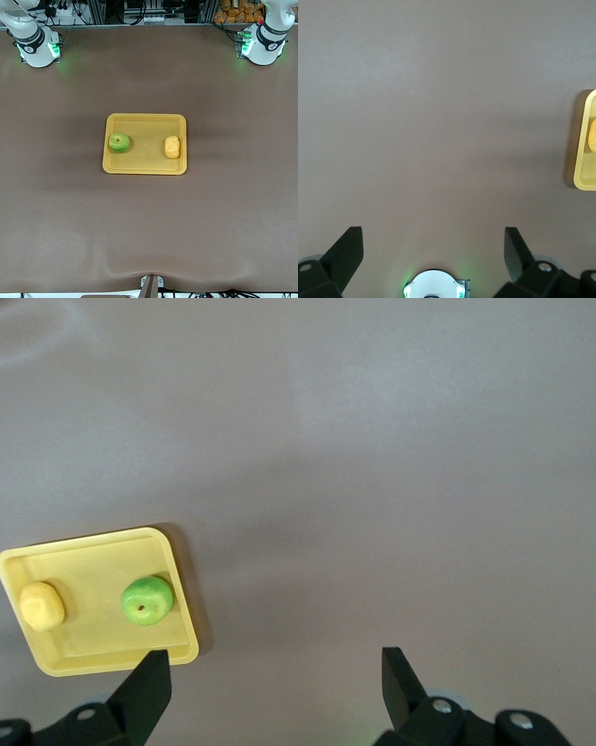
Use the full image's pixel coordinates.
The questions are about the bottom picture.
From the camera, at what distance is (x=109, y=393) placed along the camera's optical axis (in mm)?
567

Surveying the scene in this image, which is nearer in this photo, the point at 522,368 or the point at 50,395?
the point at 522,368

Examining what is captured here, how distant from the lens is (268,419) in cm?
55.6

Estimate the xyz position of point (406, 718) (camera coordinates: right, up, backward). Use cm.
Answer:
(3.4, -6.2, -11.4)

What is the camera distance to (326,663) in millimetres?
665

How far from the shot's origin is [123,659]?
684mm

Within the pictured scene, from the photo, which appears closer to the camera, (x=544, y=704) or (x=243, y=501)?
(x=243, y=501)

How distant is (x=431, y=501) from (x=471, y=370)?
197mm

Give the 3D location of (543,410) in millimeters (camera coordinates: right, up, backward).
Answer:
(352, 163, -517)

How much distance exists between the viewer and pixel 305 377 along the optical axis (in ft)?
1.75

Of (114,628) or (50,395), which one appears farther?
(114,628)

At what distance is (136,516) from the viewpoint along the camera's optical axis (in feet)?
2.03

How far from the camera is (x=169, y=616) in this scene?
0.67m

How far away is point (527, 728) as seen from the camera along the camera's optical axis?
0.09m

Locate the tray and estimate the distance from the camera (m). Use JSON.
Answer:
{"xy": [89, 555], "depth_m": 0.645}

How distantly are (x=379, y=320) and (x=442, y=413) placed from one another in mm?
160

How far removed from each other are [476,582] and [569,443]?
24.8 centimetres

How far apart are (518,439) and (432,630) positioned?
338 mm
